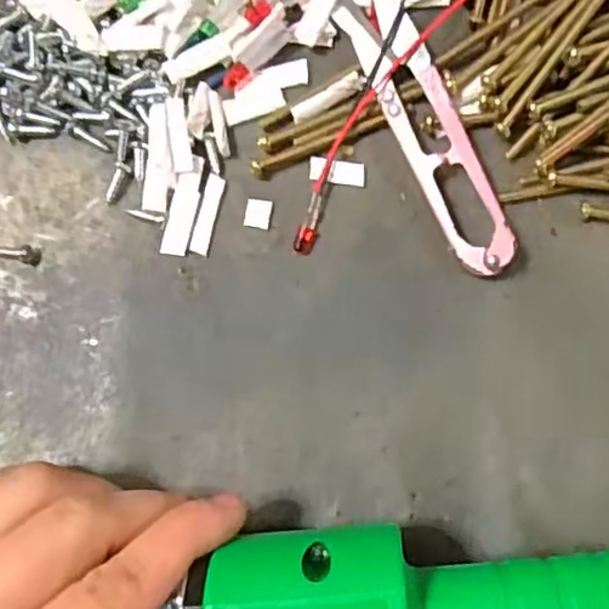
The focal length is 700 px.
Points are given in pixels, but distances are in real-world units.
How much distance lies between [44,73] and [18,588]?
157 mm

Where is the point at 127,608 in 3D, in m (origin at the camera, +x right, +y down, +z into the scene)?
(-0.041, 0.071, 0.162)

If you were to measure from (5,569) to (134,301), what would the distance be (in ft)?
0.293

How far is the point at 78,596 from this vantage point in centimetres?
16.2

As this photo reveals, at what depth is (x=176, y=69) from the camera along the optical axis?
0.235m

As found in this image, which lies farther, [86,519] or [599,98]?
[599,98]

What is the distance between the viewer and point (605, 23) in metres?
0.224

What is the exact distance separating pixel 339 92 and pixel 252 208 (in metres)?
0.047

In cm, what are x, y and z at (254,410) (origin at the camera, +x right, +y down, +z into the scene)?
(-1.6, 3.4, 22.3)

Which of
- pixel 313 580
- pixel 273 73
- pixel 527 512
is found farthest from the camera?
pixel 273 73

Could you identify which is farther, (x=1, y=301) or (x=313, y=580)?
(x=1, y=301)

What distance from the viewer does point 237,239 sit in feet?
0.754

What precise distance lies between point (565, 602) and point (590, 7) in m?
0.178

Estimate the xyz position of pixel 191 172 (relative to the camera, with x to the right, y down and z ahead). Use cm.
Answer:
(-3.5, -4.1, 23.0)

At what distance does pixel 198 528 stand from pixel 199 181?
11.1 centimetres

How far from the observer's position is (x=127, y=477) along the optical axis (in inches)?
8.50

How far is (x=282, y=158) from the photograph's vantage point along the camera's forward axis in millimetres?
230

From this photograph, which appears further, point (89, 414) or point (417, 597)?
point (89, 414)

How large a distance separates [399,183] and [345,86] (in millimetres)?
36

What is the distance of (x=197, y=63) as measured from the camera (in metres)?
0.236

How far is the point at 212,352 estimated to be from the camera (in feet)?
0.740

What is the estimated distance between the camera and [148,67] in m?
0.237

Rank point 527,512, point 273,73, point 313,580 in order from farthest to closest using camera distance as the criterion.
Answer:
1. point 273,73
2. point 527,512
3. point 313,580
